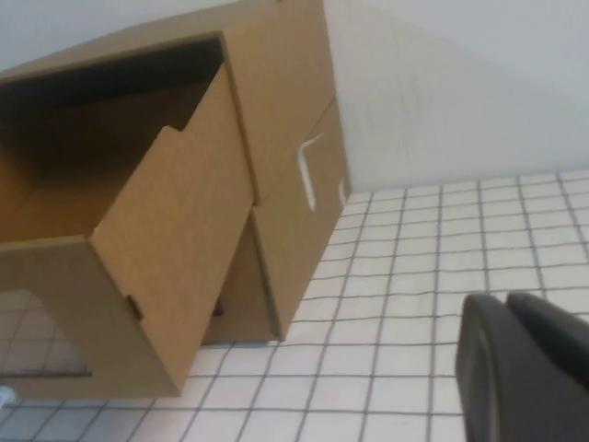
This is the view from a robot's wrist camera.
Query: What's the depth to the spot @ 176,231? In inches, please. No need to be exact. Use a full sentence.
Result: In camera coordinates, the spot @ 176,231 has a depth of 14 inches.
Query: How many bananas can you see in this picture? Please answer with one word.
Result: Zero
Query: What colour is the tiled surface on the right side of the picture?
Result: The tiled surface is white with darker grid lines.
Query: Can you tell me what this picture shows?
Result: A brown, box-like piece of furniture with an open compartment stands on a white tiled surface in front of a pale wall, with part of a dark grey gripper at the lower right.
